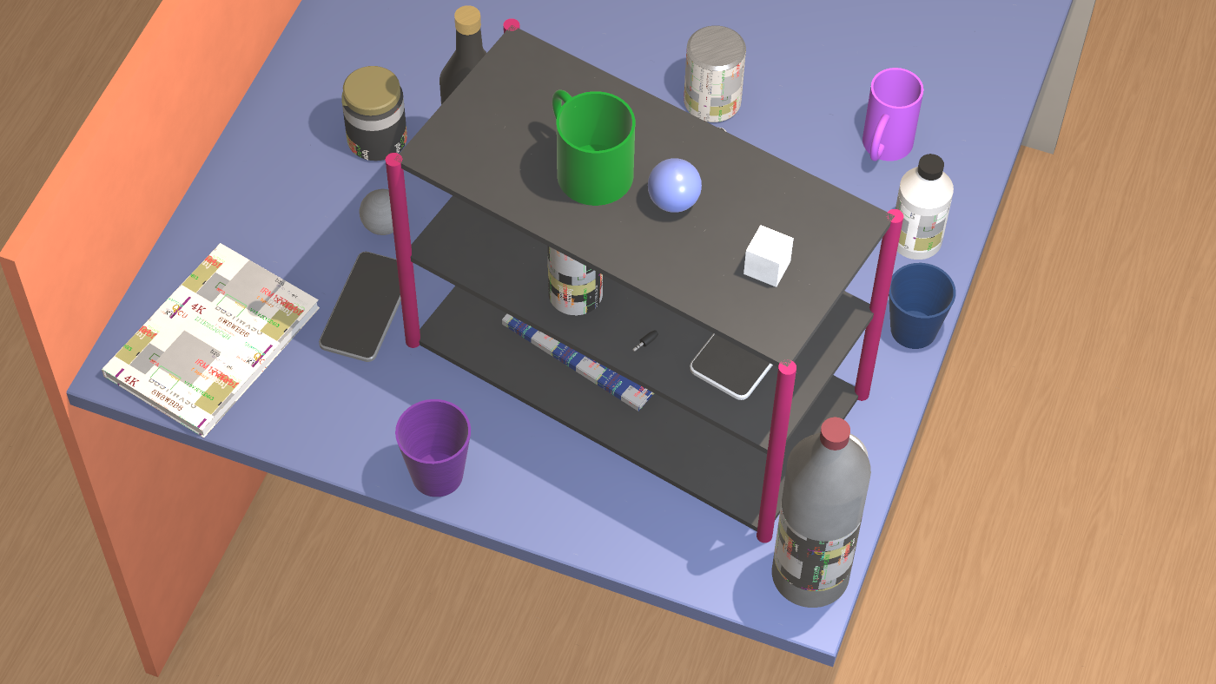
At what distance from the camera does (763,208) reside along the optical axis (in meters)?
2.497

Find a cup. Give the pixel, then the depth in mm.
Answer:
(919, 303), 2840 mm

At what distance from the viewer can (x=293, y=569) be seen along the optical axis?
3508 millimetres

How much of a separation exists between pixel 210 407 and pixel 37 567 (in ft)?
2.910

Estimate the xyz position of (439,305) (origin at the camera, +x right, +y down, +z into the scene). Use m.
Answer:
(-0.203, -0.045, 2.843)

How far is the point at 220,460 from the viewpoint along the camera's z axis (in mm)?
3376

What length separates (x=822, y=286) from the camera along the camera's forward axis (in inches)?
96.17

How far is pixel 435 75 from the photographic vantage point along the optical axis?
120.17 inches

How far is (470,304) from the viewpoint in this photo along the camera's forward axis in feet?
9.331

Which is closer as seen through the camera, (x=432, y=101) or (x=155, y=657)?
(x=432, y=101)

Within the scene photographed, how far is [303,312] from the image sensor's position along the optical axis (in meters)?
2.825

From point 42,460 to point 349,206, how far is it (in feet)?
3.061

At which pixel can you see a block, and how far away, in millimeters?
(768, 255), 2412 millimeters

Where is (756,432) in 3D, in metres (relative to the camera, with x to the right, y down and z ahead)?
(0.160, 0.098, 2.546)

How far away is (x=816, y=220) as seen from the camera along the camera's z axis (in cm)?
248.9

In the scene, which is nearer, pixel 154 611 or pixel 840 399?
pixel 840 399

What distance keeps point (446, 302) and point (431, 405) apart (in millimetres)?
213

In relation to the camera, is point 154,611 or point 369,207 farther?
point 154,611

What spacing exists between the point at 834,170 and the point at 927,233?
178 millimetres
